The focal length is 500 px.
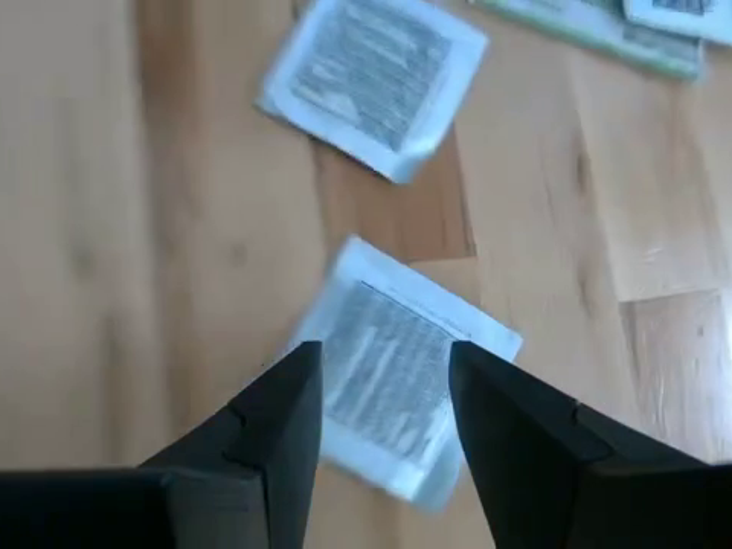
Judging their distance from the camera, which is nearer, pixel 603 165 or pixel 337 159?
pixel 337 159

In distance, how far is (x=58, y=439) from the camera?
0.11 metres

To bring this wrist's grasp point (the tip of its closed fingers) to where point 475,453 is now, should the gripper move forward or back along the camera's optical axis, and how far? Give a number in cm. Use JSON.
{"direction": "back", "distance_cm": 1.8}

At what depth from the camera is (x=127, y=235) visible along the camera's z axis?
120mm

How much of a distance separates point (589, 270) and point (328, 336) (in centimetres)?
8.2

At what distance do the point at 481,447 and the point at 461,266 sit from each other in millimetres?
63

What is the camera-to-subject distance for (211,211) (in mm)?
126

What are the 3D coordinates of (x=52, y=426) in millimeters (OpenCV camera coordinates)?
(-72, 35, 110)

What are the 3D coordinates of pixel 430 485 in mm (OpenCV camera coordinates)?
(17, 55, 130)

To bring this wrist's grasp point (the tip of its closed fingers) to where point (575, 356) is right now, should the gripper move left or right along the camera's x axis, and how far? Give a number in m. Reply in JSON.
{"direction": "right", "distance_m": 0.055}

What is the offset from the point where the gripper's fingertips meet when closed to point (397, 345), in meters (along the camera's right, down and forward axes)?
(0.002, 0.000, 0.023)

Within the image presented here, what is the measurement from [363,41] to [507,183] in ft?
0.19

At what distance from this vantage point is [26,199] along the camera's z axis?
11.6 cm

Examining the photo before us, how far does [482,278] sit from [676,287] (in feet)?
0.22

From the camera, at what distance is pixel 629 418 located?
147 millimetres

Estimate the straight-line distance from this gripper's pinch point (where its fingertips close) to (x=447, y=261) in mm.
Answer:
42

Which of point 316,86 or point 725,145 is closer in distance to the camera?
point 316,86

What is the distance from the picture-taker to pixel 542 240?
0.15 m

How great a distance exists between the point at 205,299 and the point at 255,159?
0.04m

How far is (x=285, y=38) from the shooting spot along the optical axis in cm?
13.8

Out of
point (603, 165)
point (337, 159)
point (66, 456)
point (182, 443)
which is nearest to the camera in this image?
point (182, 443)

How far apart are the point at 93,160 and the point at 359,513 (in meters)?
0.11

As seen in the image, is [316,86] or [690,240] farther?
[690,240]

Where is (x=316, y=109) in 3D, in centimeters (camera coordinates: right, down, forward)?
(-1.4, -4.6, 13.6)

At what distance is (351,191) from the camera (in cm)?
13.6

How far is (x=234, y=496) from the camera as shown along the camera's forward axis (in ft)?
0.16

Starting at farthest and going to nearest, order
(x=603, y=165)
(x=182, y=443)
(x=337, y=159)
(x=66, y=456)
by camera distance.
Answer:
1. (x=603, y=165)
2. (x=337, y=159)
3. (x=66, y=456)
4. (x=182, y=443)
